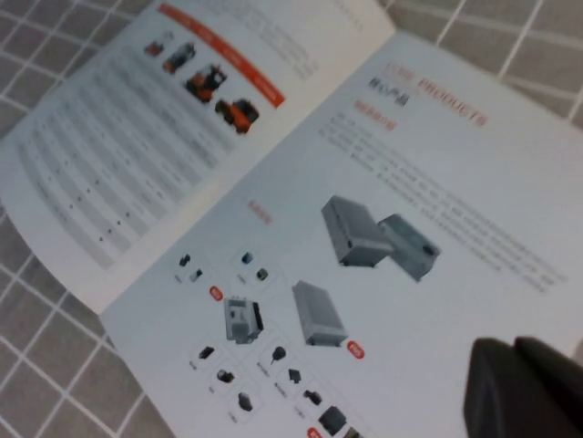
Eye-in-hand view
distance from camera to the booklet at (363, 228)	34 centimetres
distance from camera to the spot at pixel (65, 234)	41 centimetres
distance from camera to the spot at pixel (471, 417)	12 centimetres
distance from camera to the spot at pixel (166, 224)	39 centimetres
distance from camera to the spot at pixel (218, 378)	33 centimetres
